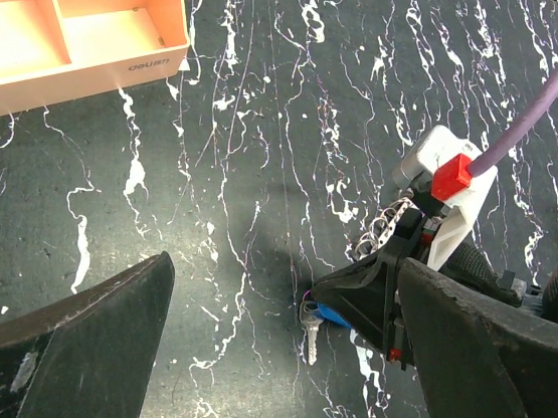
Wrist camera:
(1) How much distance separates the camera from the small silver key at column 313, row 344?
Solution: Approx. 33.2 centimeters.
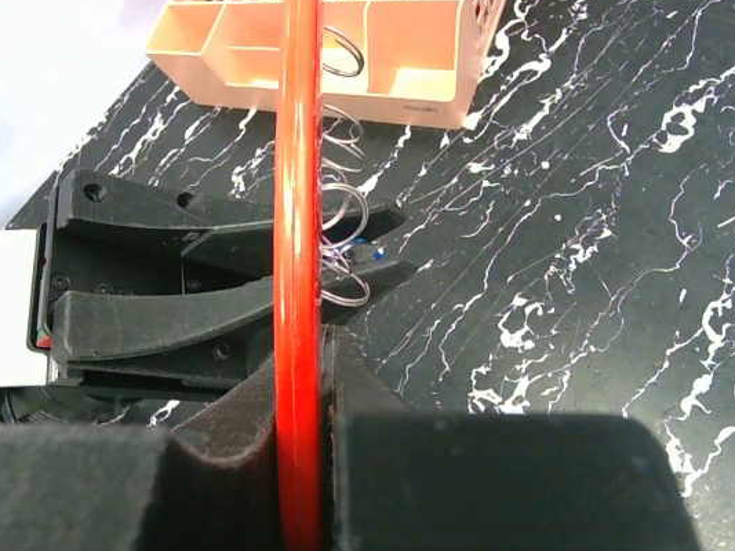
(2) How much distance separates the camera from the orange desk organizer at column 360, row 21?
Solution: Approx. 48.2 centimeters.
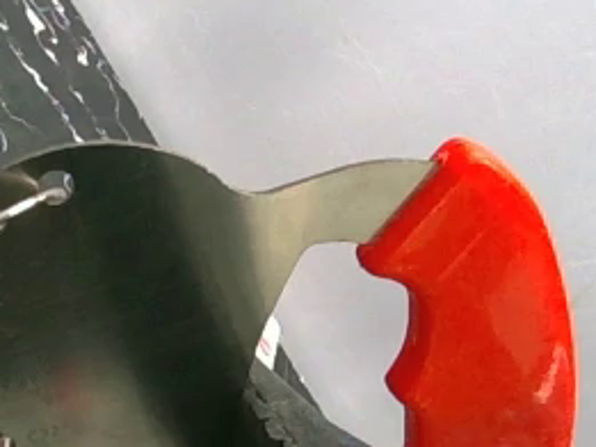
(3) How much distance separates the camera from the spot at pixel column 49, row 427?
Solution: Approx. 11.5 centimeters.
